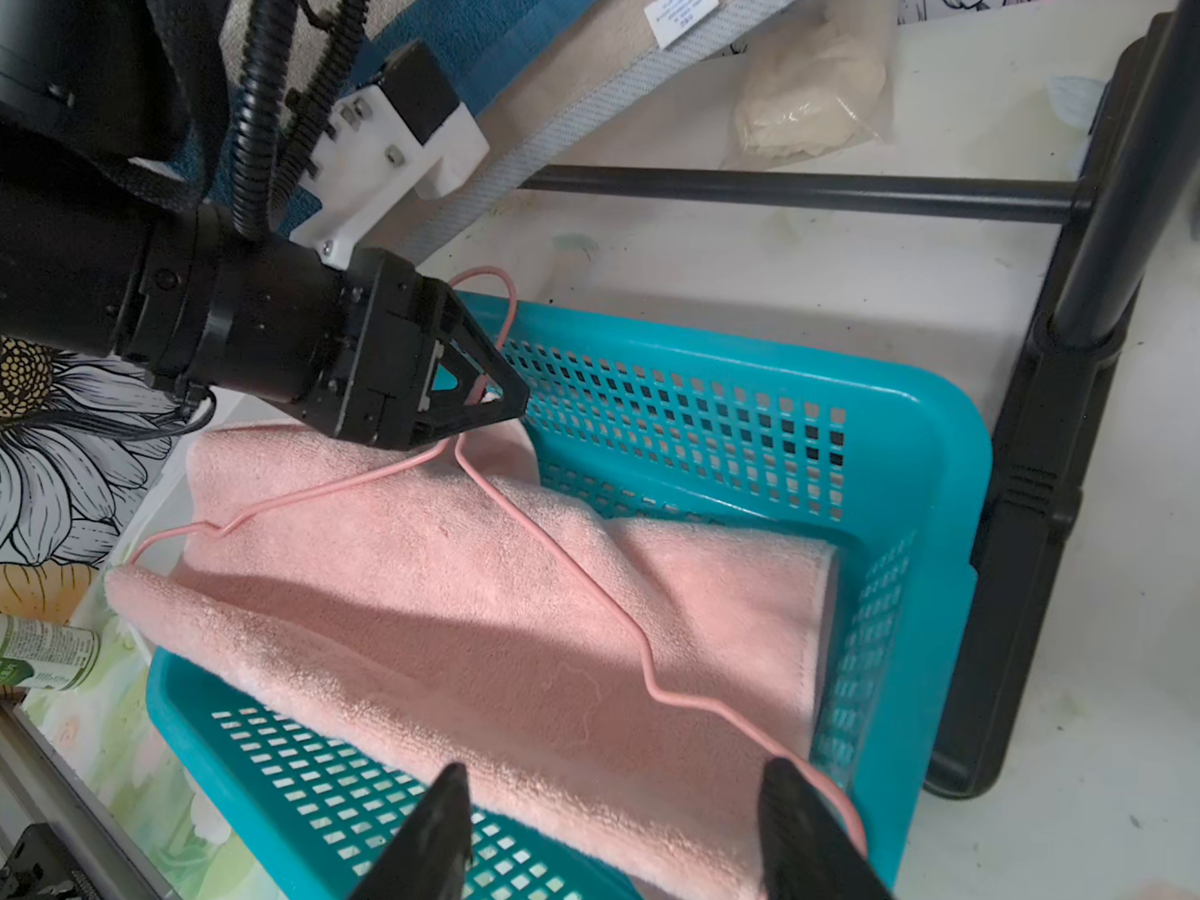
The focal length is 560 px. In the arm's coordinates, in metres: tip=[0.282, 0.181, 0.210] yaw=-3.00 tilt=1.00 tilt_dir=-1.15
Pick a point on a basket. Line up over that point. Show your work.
Basket: at (703, 426)
Spot straight below the gripper: (791, 777)
Gap right in the picture ≈ -0.014 m
Gap up in the picture ≈ 0.143 m
Picture right, in the arm's axes = (cos(yaw), sin(yaw)) = (cos(-3.00), sin(-3.00)) = (-0.990, -0.141)
Picture up, in the arm's axes = (-sin(yaw), cos(yaw)) = (0.141, -0.990)
Move = gap right × picture right + gap up × picture up = -0.014 × (-0.990, -0.141) + 0.143 × (0.141, -0.990) = (0.034, -0.140) m
Goal = tip + move = (0.282, 0.181) + (0.034, -0.140) = (0.316, 0.041) m
Length of the move = √(0.034² + (-0.140)²) = 0.144 m
Lined up before the move (within 0.02 m)? 0.144 ≥ 0.02, so no
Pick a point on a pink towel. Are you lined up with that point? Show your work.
Pink towel: at (378, 608)
Spot straight below the gripper: (791, 777)
Gap right in the picture ≈ -0.197 m
Gap up in the picture ≈ 0.073 m
Picture right, in the arm's axes = (cos(yaw), sin(yaw)) = (cos(-3.00), sin(-3.00)) = (-0.990, -0.141)
Picture up, in the arm's axes = (-sin(yaw), cos(yaw)) = (0.141, -0.990)
Move = gap right × picture right + gap up × picture up = -0.197 × (-0.990, -0.141) + 0.073 × (0.141, -0.990) = (0.205, -0.044) m
Goal = tip + move = (0.282, 0.181) + (0.205, -0.044) = (0.487, 0.137) m
Length of the move = √(0.205² + (-0.044)²) = 0.210 m
Lined up (within 0.02 m)? 0.210 ≥ 0.02, so no
